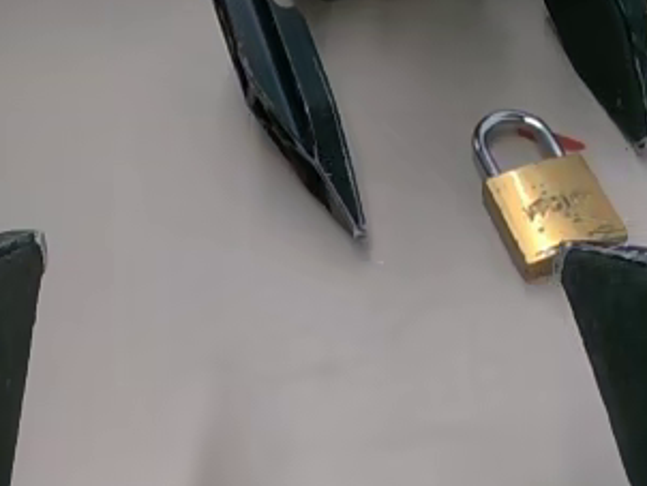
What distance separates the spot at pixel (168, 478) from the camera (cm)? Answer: 15.7 cm
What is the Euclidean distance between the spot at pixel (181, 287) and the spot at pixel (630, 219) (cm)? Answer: 9.8 cm
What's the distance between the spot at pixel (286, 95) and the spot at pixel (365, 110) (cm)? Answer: 2.5 cm
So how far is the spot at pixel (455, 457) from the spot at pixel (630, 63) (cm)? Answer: 9.9 cm
